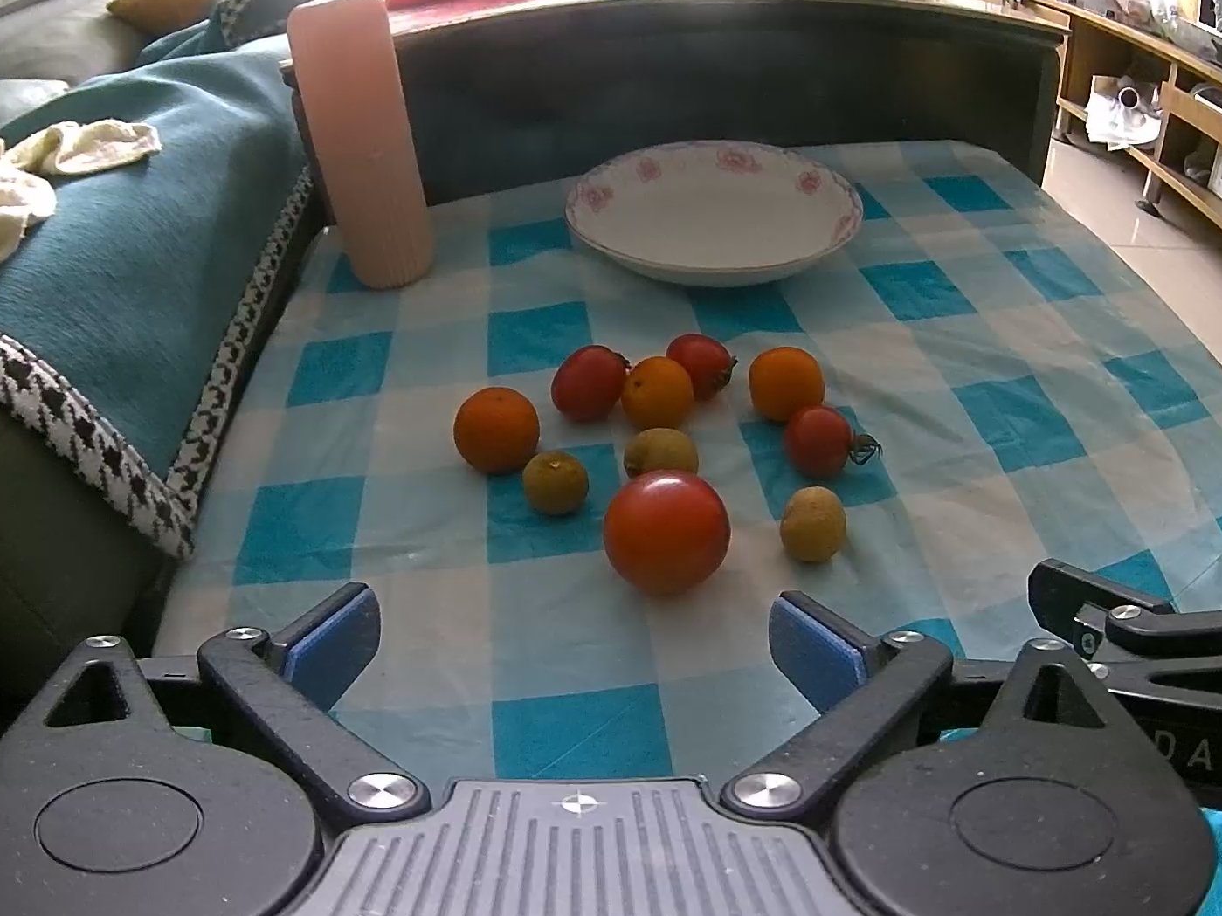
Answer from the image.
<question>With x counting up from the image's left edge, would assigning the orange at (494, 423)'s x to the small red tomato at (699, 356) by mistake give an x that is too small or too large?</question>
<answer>too small</answer>
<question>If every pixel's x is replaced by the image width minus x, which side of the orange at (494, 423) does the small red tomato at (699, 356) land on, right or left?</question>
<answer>left</answer>
